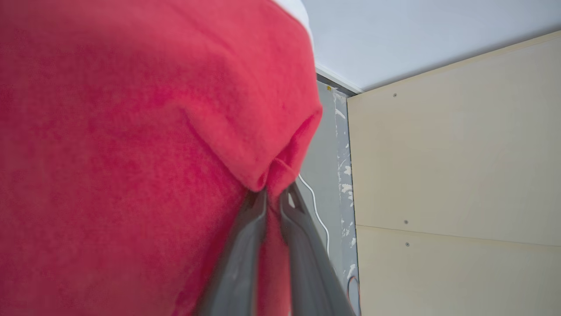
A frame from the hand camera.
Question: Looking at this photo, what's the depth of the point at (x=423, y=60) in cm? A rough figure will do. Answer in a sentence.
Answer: It's roughly 69 centimetres from the lens.

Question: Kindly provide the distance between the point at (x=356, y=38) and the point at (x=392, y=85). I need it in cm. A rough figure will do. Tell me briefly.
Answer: Looks like 31 centimetres.

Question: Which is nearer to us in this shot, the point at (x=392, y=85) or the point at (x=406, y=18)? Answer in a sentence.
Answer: The point at (x=406, y=18) is closer to the camera.

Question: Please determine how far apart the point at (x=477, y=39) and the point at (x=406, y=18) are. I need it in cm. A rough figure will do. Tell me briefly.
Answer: Estimated: 26 centimetres.

